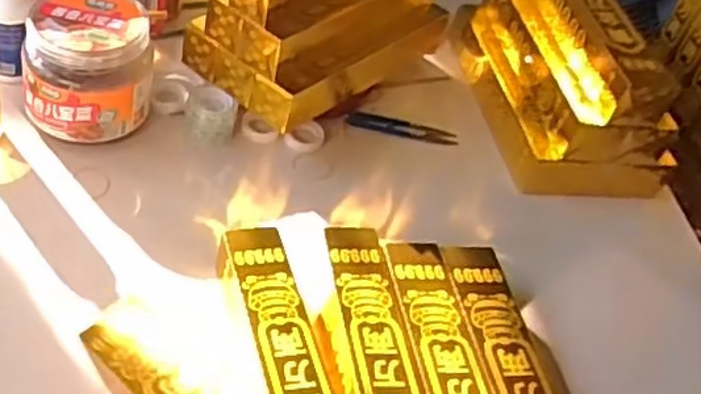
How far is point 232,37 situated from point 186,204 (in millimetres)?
147

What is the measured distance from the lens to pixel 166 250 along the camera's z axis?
617 millimetres

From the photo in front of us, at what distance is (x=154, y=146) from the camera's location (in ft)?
2.261

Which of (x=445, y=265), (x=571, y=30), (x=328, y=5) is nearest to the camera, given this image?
(x=445, y=265)

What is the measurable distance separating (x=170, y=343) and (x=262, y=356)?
0.218 feet

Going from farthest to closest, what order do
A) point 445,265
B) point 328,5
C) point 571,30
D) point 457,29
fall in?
point 457,29 → point 571,30 → point 328,5 → point 445,265

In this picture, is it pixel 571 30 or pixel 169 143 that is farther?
pixel 571 30

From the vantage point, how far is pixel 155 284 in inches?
23.26

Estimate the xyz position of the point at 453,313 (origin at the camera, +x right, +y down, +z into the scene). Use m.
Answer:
(0.067, 0.079, 0.590)

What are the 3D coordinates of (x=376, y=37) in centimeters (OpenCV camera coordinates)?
(2.2, -14.9, 75.2)

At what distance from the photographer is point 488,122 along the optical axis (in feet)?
2.659

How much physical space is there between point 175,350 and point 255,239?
100 millimetres

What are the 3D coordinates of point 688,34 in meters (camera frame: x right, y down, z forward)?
(0.344, -0.173, 0.912)

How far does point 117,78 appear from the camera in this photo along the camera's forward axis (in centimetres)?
63.4

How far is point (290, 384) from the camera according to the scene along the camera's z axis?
517mm

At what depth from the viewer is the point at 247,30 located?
648 millimetres

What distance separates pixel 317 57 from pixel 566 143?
0.224m

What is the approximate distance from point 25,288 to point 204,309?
5.27 inches

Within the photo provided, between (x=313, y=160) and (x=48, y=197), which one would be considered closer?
(x=48, y=197)

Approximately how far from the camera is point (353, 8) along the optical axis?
2.333 feet

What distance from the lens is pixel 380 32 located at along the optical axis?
75.5cm

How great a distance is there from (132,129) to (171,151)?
0.139 feet

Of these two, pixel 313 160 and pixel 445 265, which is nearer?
pixel 445 265
